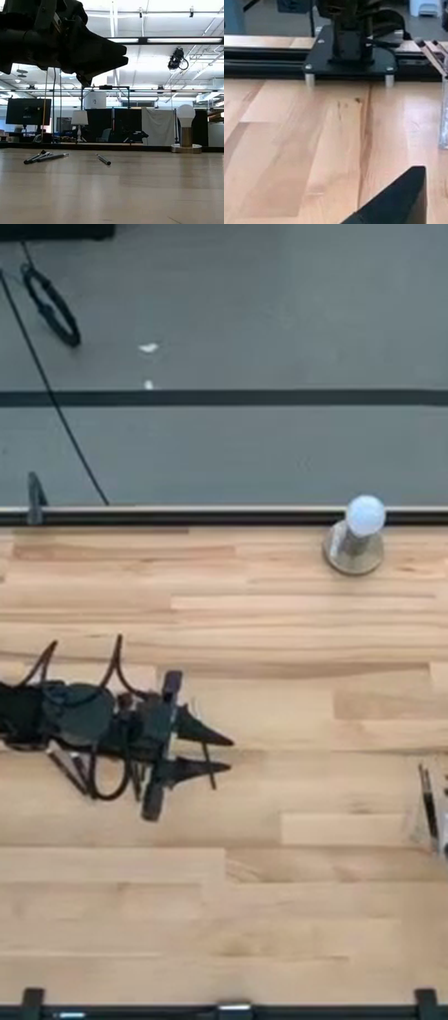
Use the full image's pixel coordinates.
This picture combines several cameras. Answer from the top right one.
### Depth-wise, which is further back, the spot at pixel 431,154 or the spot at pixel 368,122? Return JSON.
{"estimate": "spot at pixel 368,122"}

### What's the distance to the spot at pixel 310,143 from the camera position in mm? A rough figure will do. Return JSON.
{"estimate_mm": 420}

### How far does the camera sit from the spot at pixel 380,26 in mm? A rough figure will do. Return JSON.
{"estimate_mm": 671}

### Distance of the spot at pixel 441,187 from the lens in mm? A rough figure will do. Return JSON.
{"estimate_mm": 339}

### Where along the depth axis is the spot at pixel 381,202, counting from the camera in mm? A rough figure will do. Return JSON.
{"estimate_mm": 82}

